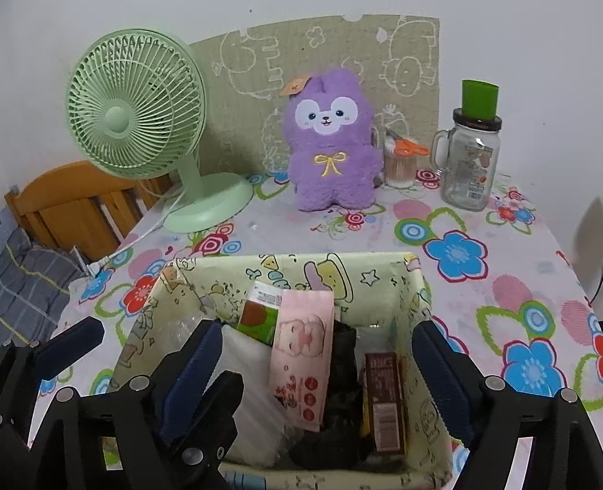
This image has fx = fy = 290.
- the camera and point 165,306 less than 12 inches apart? Yes or no?
- Yes.
- point 146,404 vs point 126,153, which is further away
- Point 126,153.
- Give me the range from the camera to point 241,96. (Unit: inches) Roughly is fine.
- 18 inches.
- point 377,11 vs point 134,364, which is further away
- Point 377,11.
- What's the straight distance from point 241,96 over to point 126,153, in inches? Roughly is fine.
- 10 inches.
